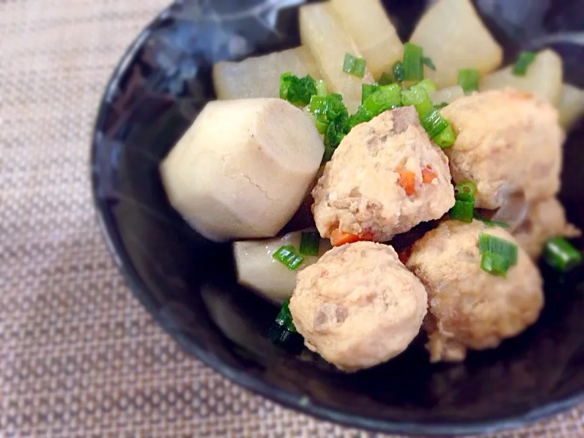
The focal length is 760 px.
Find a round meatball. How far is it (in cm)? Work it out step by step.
Location: (472, 292)
Edges: (433, 230), (502, 339)
Size in pixels = √((502 - 433)² + (339 - 230)²) = 129 px
Real size ≈ 3.6 cm
Depth = focal length × real size / size in pixels = 760 × 3.6 / 129 = 21.2 cm
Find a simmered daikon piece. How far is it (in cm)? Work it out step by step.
Location: (261, 73)
Edges: (215, 86), (314, 60)
Size in pixels = √((314 - 215)² + (86 - 60)²) = 102 px
Real size ≈ 3.2 cm
Depth = focal length × real size / size in pixels = 760 × 3.2 / 102 = 23.8 cm
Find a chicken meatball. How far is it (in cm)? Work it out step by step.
Location: (382, 179)
Edges: (317, 225), (435, 145)
Size in pixels = √((435 - 317)² + (225 - 145)²) = 143 px
Real size ≈ 3.8 cm
Depth = focal length × real size / size in pixels = 760 × 3.8 / 143 = 20.2 cm
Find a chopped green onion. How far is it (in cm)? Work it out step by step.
Location: (498, 247)
Edges: (479, 238), (516, 255)
Size in pixels = √((516 - 479)² + (255 - 238)²) = 41 px
Real size ≈ 1.2 cm
Depth = focal length × real size / size in pixels = 760 × 1.2 / 41 = 22.2 cm
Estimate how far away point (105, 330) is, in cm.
26.8
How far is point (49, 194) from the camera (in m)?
0.295
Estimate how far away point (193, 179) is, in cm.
21.5
